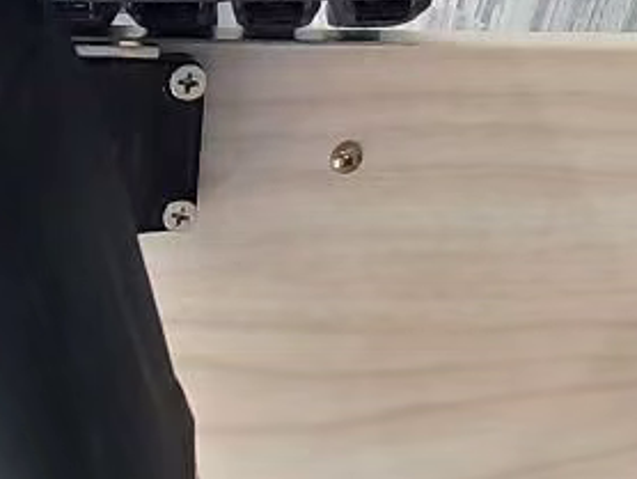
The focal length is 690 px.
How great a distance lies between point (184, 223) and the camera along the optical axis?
147 mm

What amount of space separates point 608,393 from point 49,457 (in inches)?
8.70

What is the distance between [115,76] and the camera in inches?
4.70

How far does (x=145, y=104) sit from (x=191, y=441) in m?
0.060

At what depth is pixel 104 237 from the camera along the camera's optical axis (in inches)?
2.58

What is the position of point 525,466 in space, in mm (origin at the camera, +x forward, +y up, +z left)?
(249, -71, -64)

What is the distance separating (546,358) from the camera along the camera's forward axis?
228 mm

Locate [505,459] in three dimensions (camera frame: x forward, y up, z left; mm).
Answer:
(245, -68, -57)

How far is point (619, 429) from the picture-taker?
0.257 meters

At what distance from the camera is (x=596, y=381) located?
24.1cm

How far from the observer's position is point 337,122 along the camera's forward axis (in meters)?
0.151

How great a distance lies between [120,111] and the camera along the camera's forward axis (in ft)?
0.406

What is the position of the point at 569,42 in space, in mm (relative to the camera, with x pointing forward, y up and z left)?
(170, 46, -57)

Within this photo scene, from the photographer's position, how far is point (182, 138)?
0.433ft
